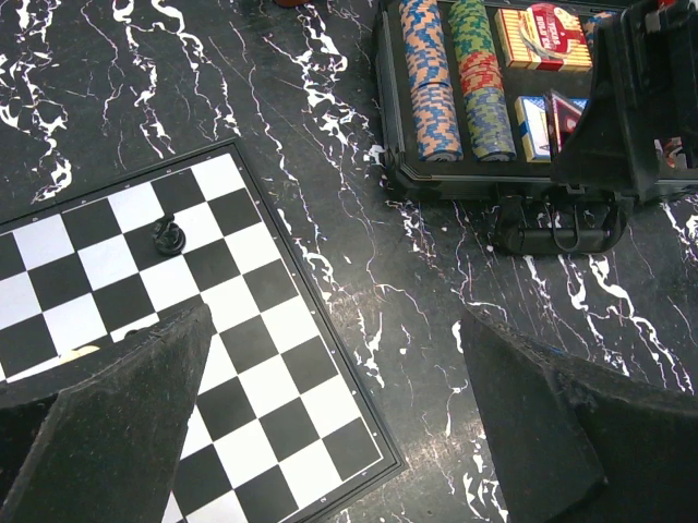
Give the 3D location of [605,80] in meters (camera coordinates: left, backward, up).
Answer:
(-0.151, -0.240, 0.105)

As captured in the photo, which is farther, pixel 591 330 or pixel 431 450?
pixel 591 330

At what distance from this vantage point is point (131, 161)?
381 mm

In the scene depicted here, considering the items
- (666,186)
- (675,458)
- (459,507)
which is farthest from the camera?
(666,186)

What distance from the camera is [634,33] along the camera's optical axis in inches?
8.61

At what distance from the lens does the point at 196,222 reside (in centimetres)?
35.4

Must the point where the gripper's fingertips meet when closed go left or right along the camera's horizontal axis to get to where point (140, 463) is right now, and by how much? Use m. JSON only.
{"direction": "left", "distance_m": 0.044}

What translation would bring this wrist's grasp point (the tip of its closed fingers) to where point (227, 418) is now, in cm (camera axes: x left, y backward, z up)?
(8.2, -16.6, -9.6)

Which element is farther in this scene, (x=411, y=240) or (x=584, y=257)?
(x=584, y=257)

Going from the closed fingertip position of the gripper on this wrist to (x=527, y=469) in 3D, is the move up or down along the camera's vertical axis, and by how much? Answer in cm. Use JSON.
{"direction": "down", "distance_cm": 2.9}

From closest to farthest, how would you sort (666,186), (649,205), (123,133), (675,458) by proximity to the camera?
(675,458) < (123,133) < (666,186) < (649,205)

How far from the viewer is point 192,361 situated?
13.0 cm

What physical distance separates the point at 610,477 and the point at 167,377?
9.9 centimetres

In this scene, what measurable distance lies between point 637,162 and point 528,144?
15.2cm

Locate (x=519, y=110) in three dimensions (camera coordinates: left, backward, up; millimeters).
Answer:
(-168, -398, 145)

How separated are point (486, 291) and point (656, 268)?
7.80 inches

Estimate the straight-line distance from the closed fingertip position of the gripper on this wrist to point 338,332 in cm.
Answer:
22.3

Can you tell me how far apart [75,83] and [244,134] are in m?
0.163

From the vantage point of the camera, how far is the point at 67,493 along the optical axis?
0.236 feet

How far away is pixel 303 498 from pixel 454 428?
13.8 centimetres

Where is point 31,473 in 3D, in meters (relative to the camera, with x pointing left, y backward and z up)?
(0.046, -0.062, -0.031)

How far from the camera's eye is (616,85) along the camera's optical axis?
0.756ft

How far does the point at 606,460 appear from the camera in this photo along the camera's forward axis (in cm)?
7.0

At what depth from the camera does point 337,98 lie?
43.8 cm

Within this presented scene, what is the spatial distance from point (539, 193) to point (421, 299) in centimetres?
15.2

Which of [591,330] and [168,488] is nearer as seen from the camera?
[168,488]

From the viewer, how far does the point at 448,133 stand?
36.4 cm
